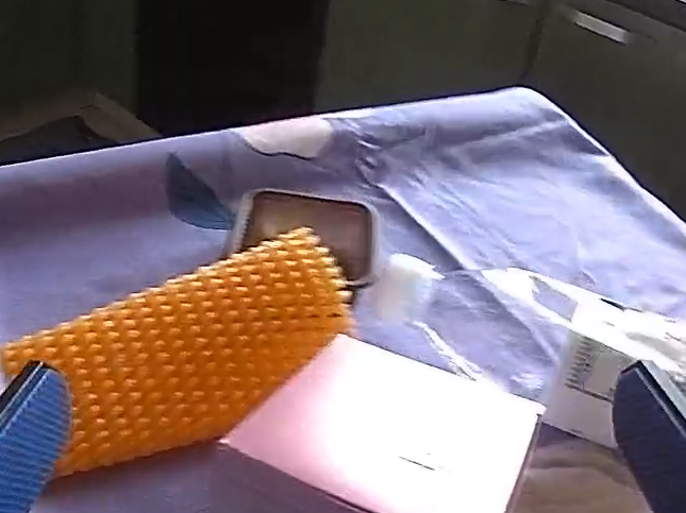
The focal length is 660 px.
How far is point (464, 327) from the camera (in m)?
0.312
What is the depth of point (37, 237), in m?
0.318
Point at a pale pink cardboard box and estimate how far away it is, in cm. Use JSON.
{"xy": [360, 500], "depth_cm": 14.8}
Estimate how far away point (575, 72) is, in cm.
90.0
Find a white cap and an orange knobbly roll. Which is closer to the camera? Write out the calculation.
White cap: pixel (401, 289), depth ≈ 28.0 cm
Orange knobbly roll: pixel (165, 365), depth ≈ 22.9 cm
Comparison: 22.9 < 28.0
Closer to the camera: orange knobbly roll
